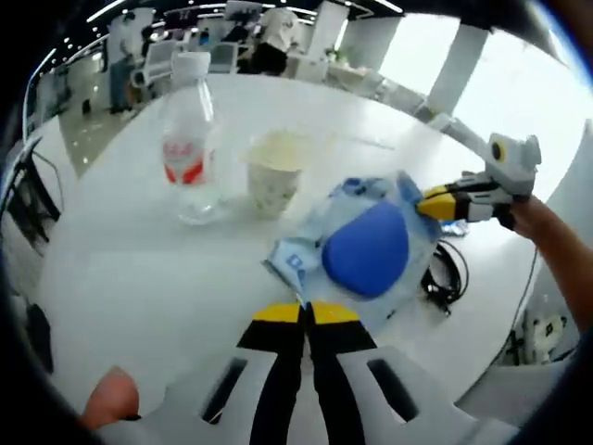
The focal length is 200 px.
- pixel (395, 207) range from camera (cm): 20
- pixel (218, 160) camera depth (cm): 28
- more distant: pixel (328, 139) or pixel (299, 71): pixel (299, 71)
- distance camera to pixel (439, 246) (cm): 27
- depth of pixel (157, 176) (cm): 23
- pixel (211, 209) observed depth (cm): 22
